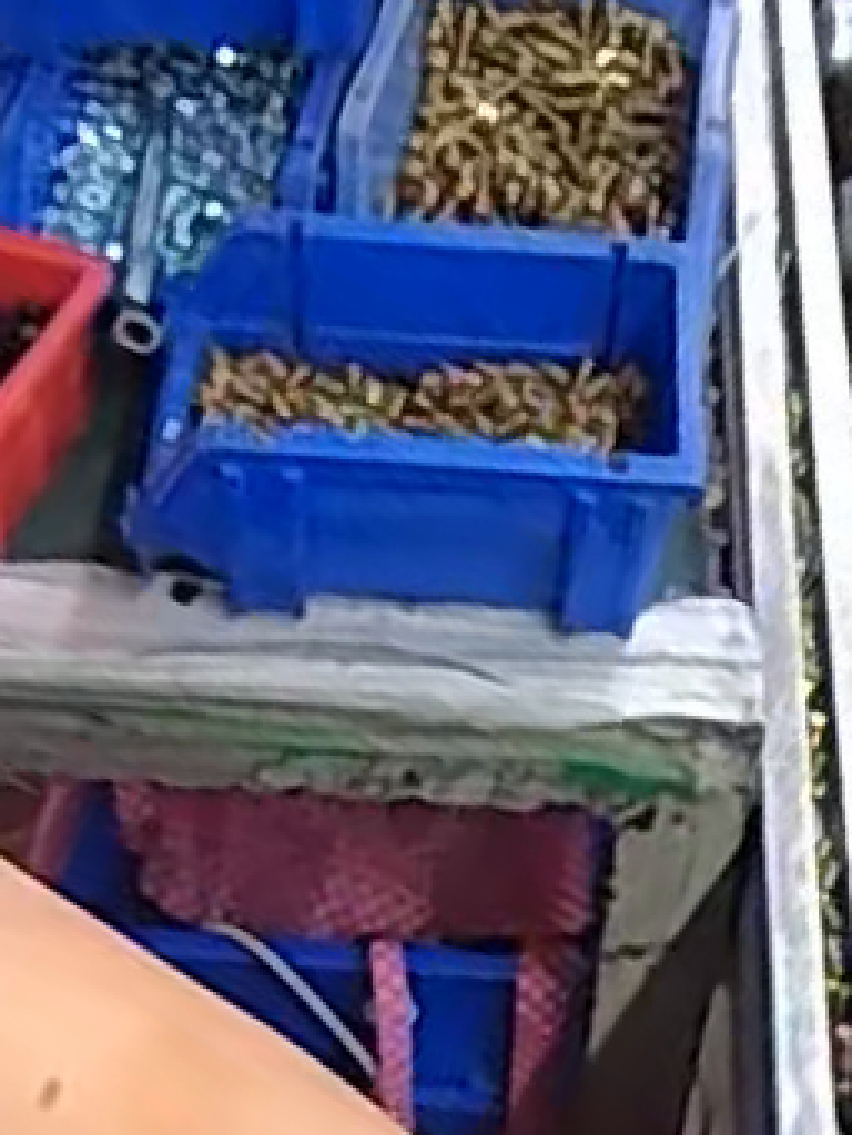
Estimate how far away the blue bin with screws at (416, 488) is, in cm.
61.2
